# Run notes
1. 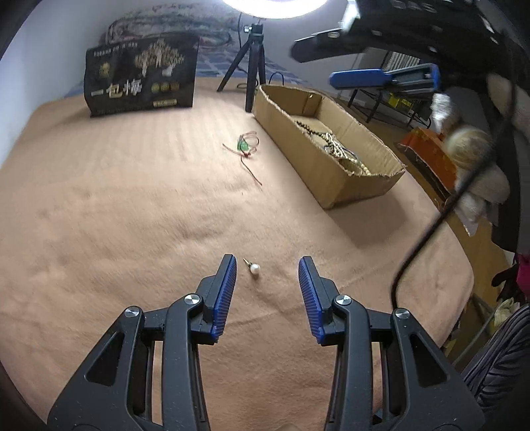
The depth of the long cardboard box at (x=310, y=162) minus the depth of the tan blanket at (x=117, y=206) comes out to 66 millimeters.
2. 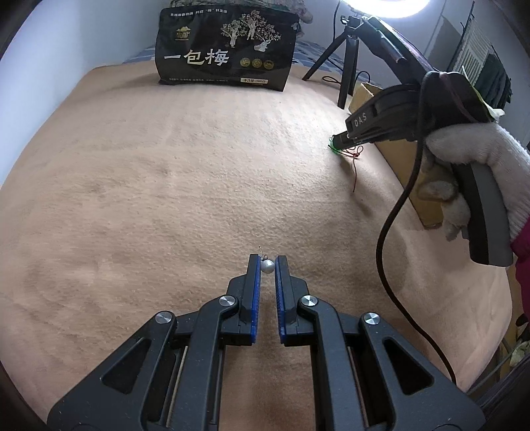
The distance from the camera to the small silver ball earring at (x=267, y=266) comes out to 117 millimeters.
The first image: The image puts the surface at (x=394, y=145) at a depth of 1489 millimeters.
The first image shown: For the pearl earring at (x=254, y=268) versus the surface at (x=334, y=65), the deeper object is the surface at (x=334, y=65).
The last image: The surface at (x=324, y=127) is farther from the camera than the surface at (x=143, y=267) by 146 millimeters.
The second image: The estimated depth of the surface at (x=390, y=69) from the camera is 1344 millimeters.
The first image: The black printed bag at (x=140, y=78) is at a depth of 265 millimeters.
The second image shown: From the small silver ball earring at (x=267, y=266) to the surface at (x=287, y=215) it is 57 millimeters.
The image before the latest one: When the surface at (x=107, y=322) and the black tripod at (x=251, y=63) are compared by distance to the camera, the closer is the surface at (x=107, y=322).
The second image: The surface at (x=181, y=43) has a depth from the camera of 228 millimeters.
